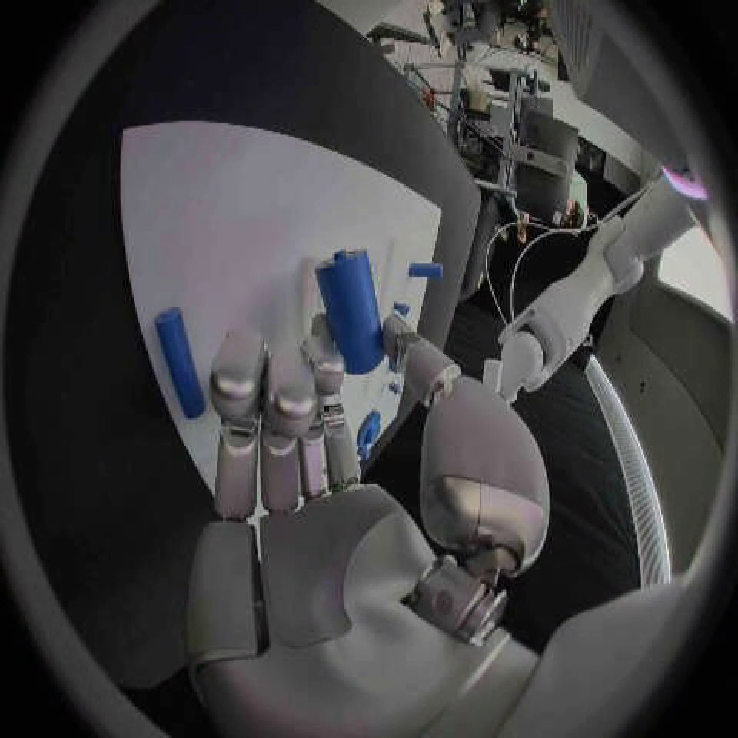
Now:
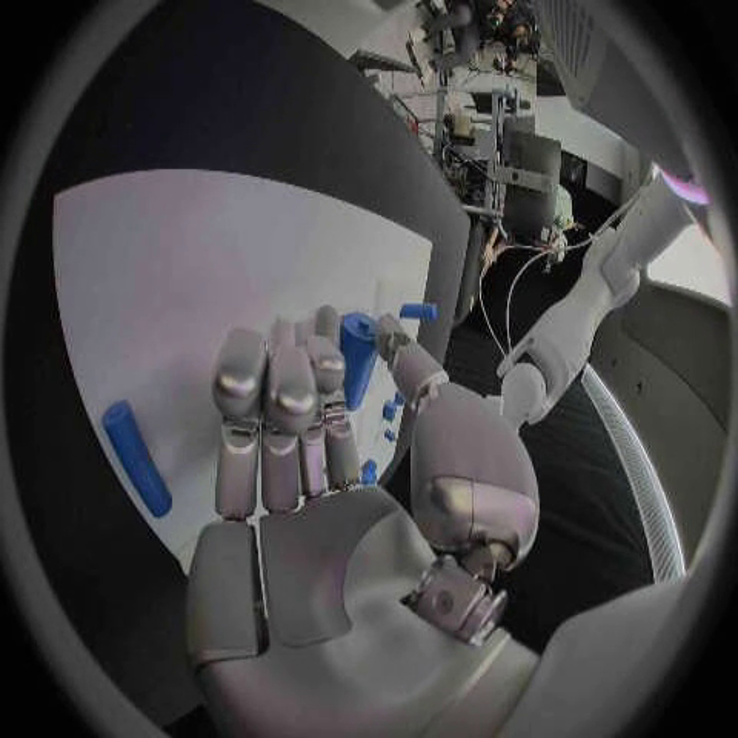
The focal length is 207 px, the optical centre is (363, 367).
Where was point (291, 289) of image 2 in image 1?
[312, 236]
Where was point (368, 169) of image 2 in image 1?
[383, 135]
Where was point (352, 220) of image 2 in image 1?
[368, 180]
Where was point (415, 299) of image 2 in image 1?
[424, 259]
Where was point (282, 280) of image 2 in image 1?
[305, 227]
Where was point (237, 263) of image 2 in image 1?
[268, 208]
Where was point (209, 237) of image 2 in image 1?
[245, 183]
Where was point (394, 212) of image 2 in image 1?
[406, 177]
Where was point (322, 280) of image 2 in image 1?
[339, 231]
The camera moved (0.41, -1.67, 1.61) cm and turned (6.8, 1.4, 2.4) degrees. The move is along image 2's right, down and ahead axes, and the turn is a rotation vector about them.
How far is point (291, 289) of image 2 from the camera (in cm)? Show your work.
In image 1: (312, 236)
Lens distortion: too large to triangulate
Estimated depth ≈ 12.4 cm
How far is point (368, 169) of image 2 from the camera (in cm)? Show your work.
In image 1: (383, 135)
Lens distortion: too large to triangulate
Estimated depth ≈ 14.9 cm
